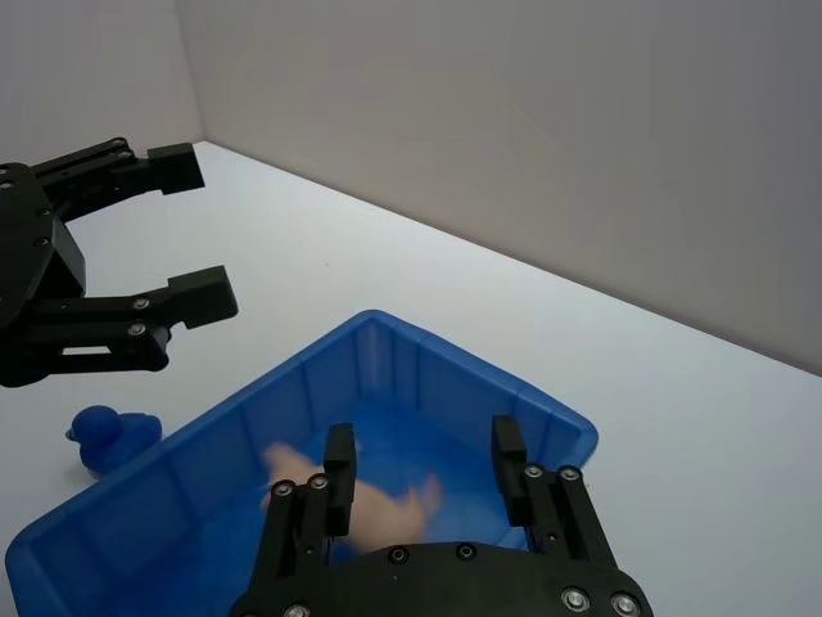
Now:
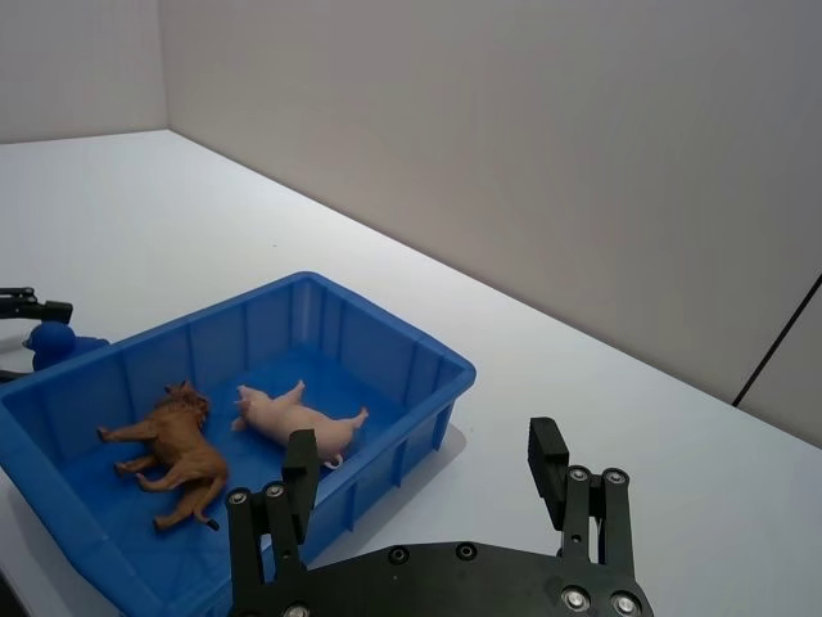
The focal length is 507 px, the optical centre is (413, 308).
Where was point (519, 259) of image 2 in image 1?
[612, 246]
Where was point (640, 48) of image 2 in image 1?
out of view
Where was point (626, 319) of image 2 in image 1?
[755, 308]
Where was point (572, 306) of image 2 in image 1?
[682, 296]
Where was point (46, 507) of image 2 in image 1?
out of view
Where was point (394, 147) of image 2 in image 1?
[451, 131]
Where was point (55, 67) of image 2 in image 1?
[83, 96]
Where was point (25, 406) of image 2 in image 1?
[62, 541]
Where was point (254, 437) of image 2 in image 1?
hidden
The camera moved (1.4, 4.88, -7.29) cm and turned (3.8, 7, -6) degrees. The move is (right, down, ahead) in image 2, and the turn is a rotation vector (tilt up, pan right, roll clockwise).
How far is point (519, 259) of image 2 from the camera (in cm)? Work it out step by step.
Match in image 1: (612, 246)
Lens distortion: small
With the camera's turn undone = (612, 246) rotated by (-3.8, -7, 6) degrees = (546, 299)
Parallax in y = 299 − 259 = 40 px
Pixels from centre = 299 − 308 = -9 px
Depth = (focal length × move down − pixels from centre × move ahead) / parallax = (507 × 4.88 − (-9) × (-7.29)) / 40 = (2474.16 − 65.61) / 40 = 2408.55 / 40 = 60.2 cm
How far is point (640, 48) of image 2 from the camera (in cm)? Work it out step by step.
Match in image 1: out of view, so can't triangulate
Estimated depth ≈ 45.3 cm
